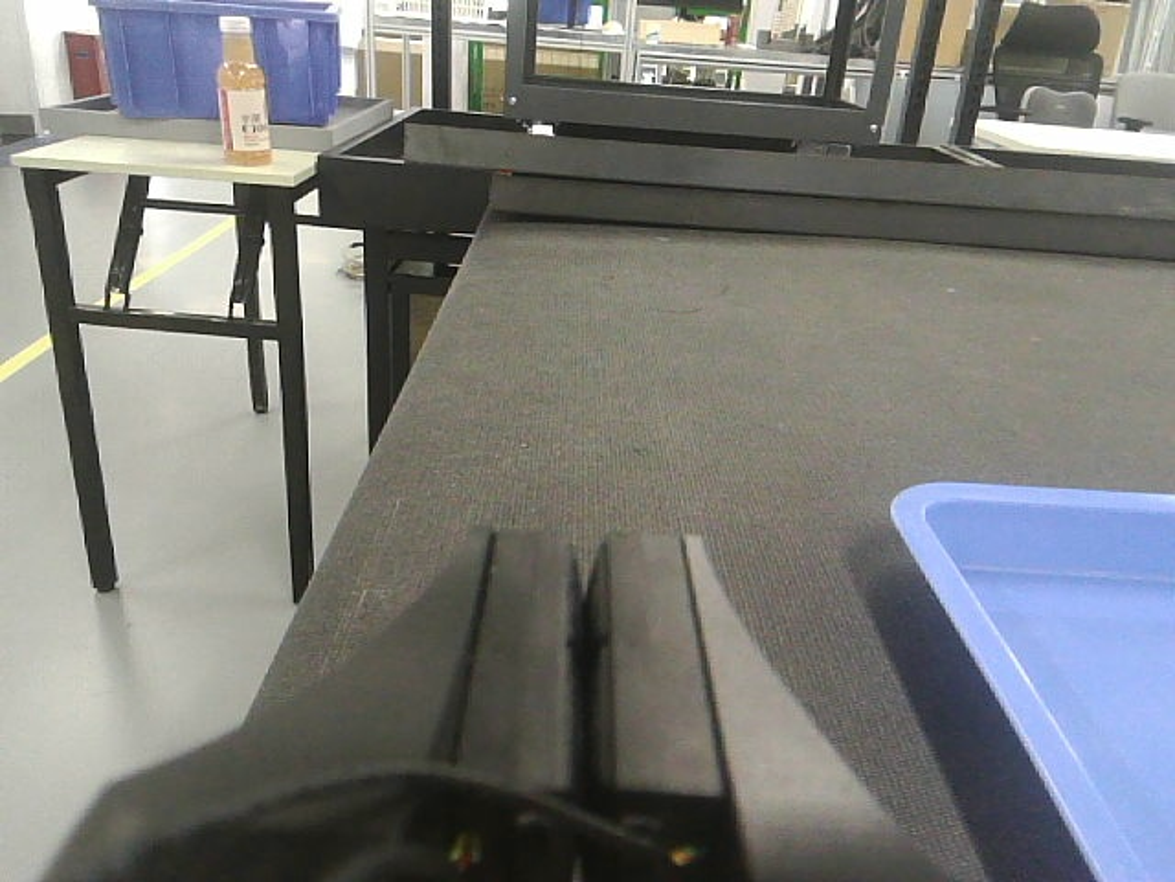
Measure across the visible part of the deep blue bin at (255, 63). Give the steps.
Actual size ~ 33.0 cm
Opposite edges: (107, 63), (340, 63)
Size in the image = 340 - 107 = 233 px
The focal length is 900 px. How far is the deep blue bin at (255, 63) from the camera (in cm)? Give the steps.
Distance from the camera = focal length * actual size / size in the image = 900 * 33.0 / 233 = 127.5 cm
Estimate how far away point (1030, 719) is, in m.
0.26
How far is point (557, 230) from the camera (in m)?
0.91
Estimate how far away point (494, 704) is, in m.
0.08
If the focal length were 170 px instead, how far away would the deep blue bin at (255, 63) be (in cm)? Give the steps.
Distance from the camera = focal length * actual size / size in the image = 170 * 33.0 / 233 = 24.1 cm
